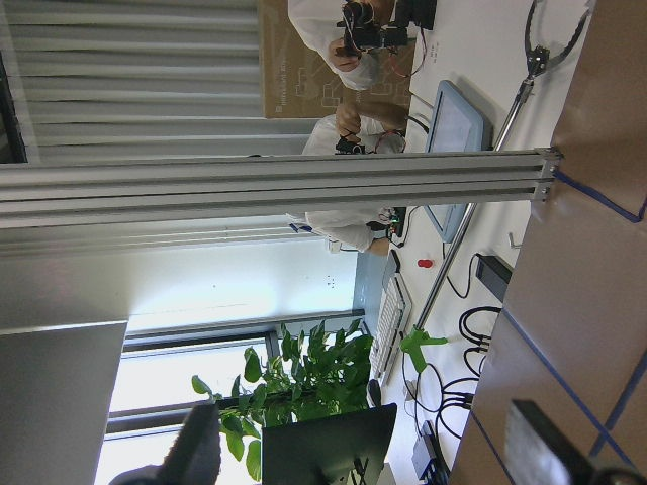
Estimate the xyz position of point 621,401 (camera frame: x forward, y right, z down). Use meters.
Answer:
(0.527, 0.333, 0.180)

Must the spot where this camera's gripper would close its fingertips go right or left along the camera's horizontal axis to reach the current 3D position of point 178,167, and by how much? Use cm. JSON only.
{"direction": "left", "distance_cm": 17.0}

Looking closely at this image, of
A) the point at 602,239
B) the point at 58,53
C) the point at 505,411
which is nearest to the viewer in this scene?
the point at 602,239

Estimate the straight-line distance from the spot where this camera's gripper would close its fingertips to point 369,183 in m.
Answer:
0.410

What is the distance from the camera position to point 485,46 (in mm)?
875

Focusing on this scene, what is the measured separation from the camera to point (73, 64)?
2.997m

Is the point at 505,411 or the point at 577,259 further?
the point at 505,411

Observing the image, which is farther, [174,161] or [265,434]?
[265,434]

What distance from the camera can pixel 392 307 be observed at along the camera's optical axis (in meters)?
1.402

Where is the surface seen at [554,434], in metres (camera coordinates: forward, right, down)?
(0.121, 0.059, 0.050)

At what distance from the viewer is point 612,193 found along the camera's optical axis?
520 mm

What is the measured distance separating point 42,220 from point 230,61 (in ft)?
9.643

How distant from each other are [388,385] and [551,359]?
3.104 ft

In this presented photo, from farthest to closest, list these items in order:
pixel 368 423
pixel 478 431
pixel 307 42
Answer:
pixel 307 42
pixel 368 423
pixel 478 431

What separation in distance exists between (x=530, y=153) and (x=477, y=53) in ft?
1.331

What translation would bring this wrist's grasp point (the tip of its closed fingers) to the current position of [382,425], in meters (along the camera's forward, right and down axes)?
(0.949, 0.123, 0.375)

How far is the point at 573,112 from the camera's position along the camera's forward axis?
56.6 centimetres

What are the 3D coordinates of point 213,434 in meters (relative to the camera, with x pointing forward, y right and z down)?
(0.139, -0.033, 0.057)

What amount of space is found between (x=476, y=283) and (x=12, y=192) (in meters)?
0.795

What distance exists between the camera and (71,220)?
501 mm

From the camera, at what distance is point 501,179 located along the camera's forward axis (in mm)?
584

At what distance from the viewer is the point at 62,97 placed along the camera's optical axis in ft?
10.084

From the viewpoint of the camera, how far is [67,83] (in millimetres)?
3039

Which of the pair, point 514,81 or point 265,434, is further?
point 265,434

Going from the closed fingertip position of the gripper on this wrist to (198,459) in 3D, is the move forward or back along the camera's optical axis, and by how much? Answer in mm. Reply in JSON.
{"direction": "back", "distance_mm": 38}

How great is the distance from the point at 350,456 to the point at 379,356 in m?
0.450

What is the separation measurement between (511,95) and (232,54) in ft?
8.879
